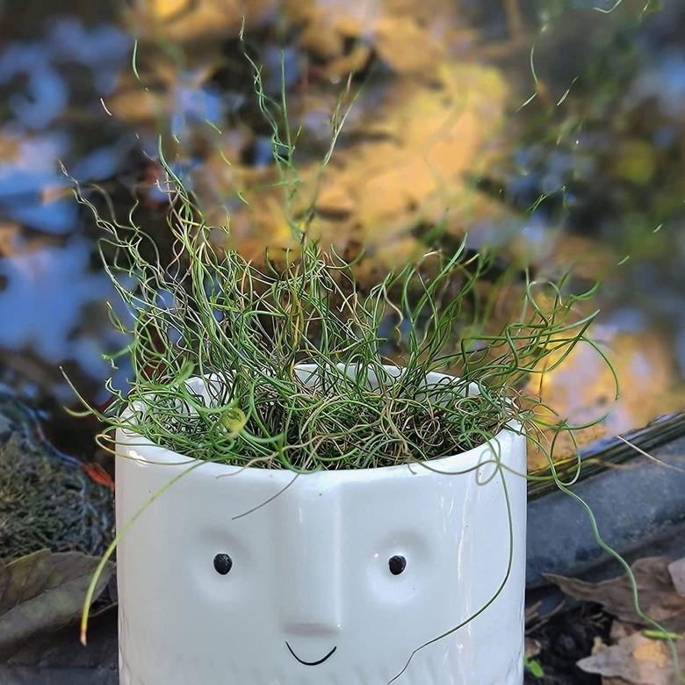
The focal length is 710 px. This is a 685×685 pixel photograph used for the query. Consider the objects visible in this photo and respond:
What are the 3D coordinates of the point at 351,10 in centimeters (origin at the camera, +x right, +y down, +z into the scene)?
(1, -25, 53)

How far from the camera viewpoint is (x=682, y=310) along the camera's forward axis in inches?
21.0

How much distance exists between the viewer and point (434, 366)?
32 cm

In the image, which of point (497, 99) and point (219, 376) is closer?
point (219, 376)

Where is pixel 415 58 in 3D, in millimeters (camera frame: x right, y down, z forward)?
(55, -211, 526)

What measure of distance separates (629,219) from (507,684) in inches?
14.4

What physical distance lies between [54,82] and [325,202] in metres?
0.23

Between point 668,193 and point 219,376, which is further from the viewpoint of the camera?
point 668,193

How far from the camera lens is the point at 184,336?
0.31 m

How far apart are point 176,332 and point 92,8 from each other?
0.26m

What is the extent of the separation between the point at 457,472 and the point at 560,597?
29 cm

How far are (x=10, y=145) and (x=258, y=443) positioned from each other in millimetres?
418

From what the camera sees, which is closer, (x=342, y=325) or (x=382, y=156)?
(x=342, y=325)

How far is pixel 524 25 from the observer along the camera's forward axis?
517mm

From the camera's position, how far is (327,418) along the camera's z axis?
270 mm

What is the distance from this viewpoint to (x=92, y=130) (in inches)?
21.5

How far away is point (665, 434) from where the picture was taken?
0.51 metres

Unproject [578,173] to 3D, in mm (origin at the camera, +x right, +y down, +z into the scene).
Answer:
(172, -123, 516)

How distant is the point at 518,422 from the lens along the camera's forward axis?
0.89ft

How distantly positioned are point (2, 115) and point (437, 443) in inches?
18.2

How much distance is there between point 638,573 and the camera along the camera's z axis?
440 mm
